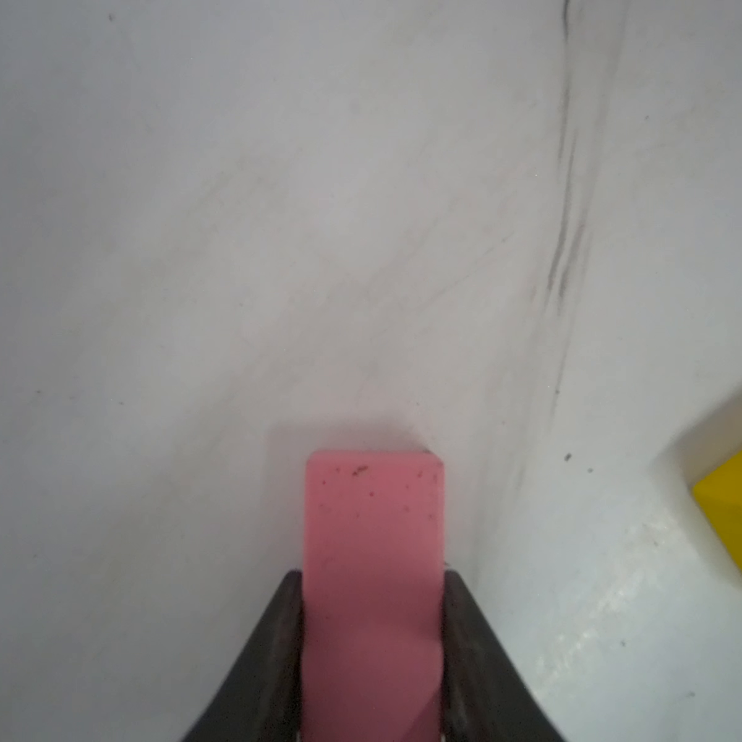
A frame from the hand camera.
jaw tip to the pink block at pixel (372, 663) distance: 1.3 cm
